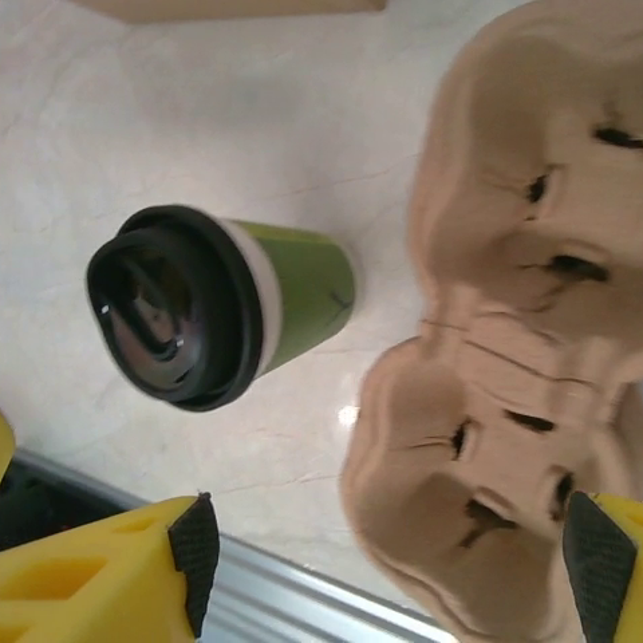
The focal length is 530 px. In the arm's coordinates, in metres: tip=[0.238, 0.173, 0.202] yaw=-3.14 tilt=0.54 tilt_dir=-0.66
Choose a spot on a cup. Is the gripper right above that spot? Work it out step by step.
Cup: at (225, 303)
Where the gripper would land: (503, 397)
Gap right in the picture ≈ -0.106 m
Gap up in the picture ≈ 0.028 m
Picture right, in the arm's axes = (cos(yaw), sin(yaw)) = (cos(-3.14), sin(-3.14)) = (-1.000, -0.002)
Picture up, in the arm's axes = (-sin(yaw), cos(yaw)) = (0.002, -1.000)
Move = gap right × picture right + gap up × picture up = -0.106 × (-1.000, -0.002) + 0.028 × (0.002, -1.000) = (0.106, -0.028) m
Goal = tip + move = (0.238, 0.173) + (0.106, -0.028) = (0.344, 0.145) m
Distance to move = √(0.106² + (-0.028)²) = 0.110 m
Lined up (within 0.02 m)? 0.110 ≥ 0.02, so no
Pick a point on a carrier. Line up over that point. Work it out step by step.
Carrier: at (587, 267)
Where the gripper would land: (503, 397)
Gap right in the picture ≈ 0.021 m
Gap up in the picture ≈ 0.041 m
Picture right, in the arm's axes = (cos(yaw), sin(yaw)) = (cos(-3.14), sin(-3.14)) = (-1.000, -0.002)
Picture up, in the arm's axes = (-sin(yaw), cos(yaw)) = (0.002, -1.000)
Move = gap right × picture right + gap up × picture up = 0.021 × (-1.000, -0.002) + 0.041 × (0.002, -1.000) = (-0.021, -0.041) m
Goal = tip + move = (0.238, 0.173) + (-0.021, -0.041) = (0.217, 0.132) m
Distance to move = √((-0.021)² + (-0.041)²) = 0.046 m
Already lined up (within 0.02 m)? 0.046 ≥ 0.02, so no
